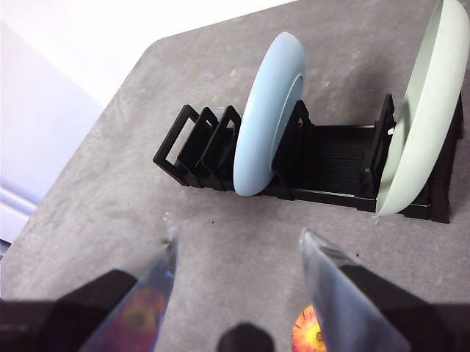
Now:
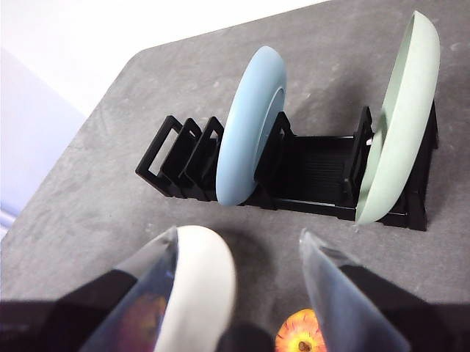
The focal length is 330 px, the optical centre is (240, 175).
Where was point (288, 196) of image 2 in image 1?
[306, 187]
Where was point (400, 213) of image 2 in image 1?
[423, 204]
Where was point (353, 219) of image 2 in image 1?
[373, 210]
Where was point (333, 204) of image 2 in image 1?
[353, 195]
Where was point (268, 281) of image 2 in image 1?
[284, 272]
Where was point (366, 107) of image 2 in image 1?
[389, 95]
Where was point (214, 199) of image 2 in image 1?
[231, 189]
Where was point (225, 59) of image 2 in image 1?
[242, 47]
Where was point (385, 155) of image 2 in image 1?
[409, 145]
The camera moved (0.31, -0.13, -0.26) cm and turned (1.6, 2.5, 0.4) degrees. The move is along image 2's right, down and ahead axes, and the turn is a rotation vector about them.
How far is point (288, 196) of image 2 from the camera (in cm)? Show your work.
Match in image 1: (306, 187)
Lens distortion: small
With the camera's turn undone = (306, 187) rotated by (-1.6, -2.5, -0.4) degrees = (291, 196)
Disparity in x = 291 - 288 = 3 px, too small to triangulate
Depth by eye ≈ 44.1 cm
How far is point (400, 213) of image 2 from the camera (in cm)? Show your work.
Match in image 1: (423, 204)
Lens distortion: small
With the camera's turn undone = (423, 204) rotated by (-1.6, -2.5, -0.4) degrees = (405, 211)
Disparity in x = 405 - 400 = 5 px, too small to triangulate
Depth by eye ≈ 34.4 cm
